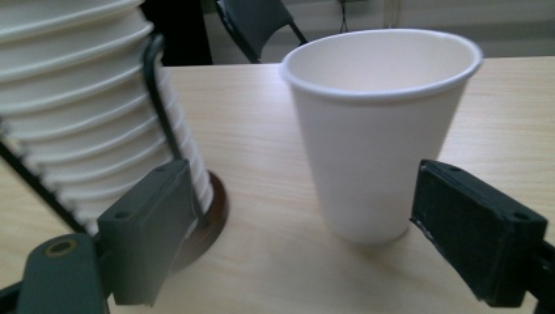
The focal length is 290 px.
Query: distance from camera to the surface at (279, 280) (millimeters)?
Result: Around 167 millimeters.
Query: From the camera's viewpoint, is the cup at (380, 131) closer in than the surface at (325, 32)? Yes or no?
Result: Yes.
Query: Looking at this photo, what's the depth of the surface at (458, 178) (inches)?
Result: It's about 3.2 inches away.
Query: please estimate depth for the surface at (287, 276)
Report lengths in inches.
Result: I'd say 6.6 inches.
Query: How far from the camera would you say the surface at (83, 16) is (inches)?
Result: I'd estimate 4.4 inches.
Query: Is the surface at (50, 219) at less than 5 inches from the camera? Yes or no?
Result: No.
